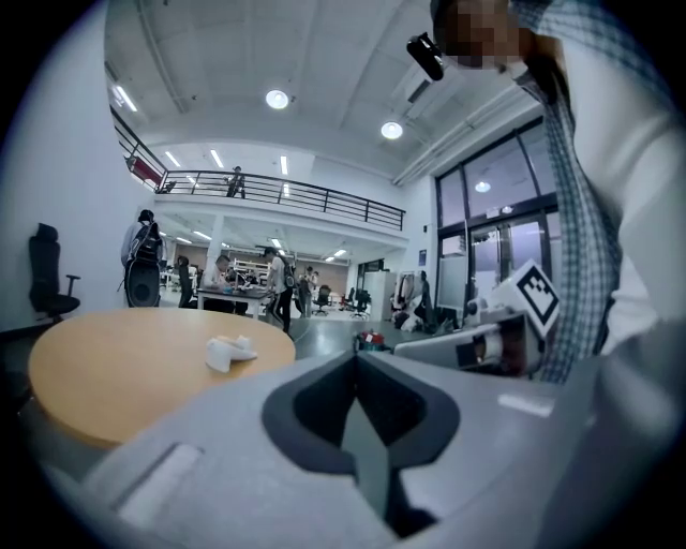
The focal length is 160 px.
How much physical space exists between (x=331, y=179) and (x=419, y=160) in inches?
97.88

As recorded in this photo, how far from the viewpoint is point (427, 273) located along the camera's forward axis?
3694 millimetres

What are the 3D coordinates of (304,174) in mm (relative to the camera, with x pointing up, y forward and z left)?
(3547, 5191, 1493)

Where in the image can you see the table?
(117,369)

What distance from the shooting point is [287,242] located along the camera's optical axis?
17.596ft

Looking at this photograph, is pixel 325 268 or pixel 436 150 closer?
pixel 436 150

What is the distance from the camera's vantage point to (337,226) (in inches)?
155.67

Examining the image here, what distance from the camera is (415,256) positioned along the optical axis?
13.762ft

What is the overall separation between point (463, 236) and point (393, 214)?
2234mm

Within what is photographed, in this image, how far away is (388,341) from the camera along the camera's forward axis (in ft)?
9.561

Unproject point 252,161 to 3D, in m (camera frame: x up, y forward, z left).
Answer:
(3.937, 4.560, 3.319)

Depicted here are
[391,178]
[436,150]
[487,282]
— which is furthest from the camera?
[391,178]

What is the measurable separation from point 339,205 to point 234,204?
2.620 meters

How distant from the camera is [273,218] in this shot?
3.454 m

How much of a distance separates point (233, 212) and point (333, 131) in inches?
143.19

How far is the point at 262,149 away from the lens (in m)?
3.993

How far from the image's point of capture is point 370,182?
4624 mm

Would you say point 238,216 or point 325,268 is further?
point 325,268
